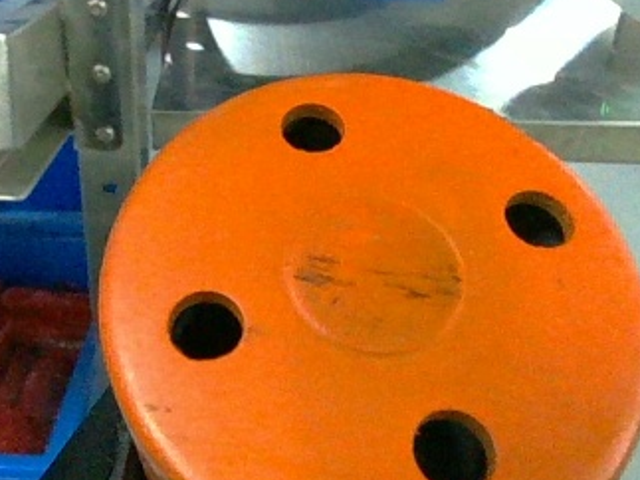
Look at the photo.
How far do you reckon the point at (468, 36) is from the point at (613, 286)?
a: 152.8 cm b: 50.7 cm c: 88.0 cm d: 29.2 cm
c
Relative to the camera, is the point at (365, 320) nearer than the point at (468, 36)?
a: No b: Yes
b
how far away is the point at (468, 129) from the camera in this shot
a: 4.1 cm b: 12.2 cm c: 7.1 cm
c
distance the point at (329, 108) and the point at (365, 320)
1.9 cm
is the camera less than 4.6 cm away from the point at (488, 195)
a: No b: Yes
a
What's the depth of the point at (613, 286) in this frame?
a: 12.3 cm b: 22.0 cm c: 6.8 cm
c
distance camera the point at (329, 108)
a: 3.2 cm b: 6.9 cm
b
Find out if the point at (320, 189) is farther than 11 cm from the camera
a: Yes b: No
b
